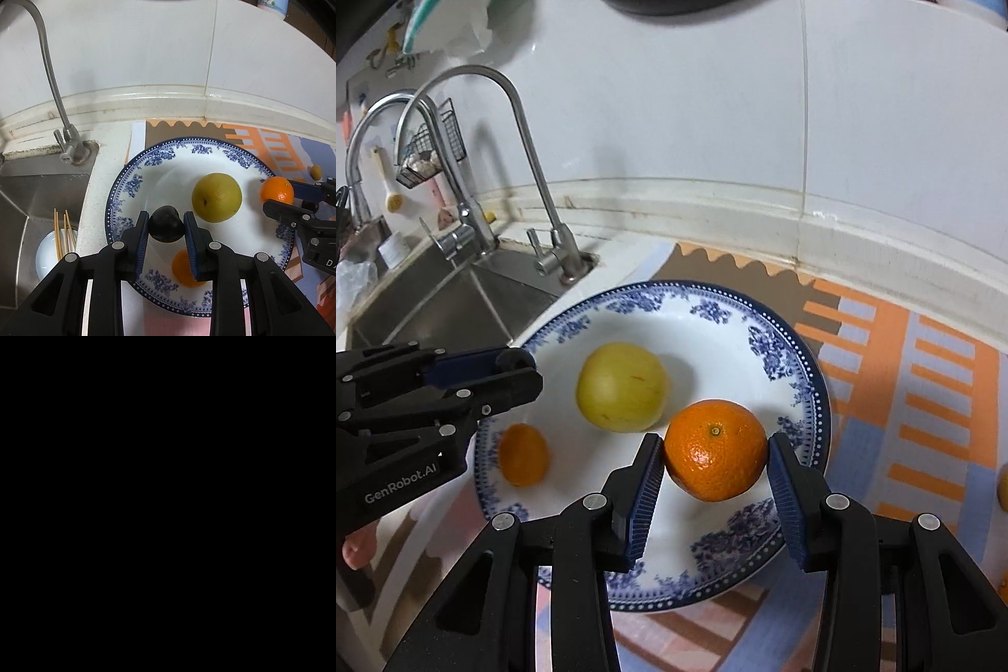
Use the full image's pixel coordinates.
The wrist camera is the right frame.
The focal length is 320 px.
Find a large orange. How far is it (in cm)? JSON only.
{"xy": [715, 450], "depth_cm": 10.0}
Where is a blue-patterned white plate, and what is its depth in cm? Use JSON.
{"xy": [778, 356], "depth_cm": 18.6}
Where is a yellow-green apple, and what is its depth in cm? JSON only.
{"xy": [622, 387], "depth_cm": 14.3}
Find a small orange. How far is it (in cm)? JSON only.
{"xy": [523, 455], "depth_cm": 14.0}
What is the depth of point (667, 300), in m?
0.23
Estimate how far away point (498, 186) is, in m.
0.43
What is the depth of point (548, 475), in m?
0.15
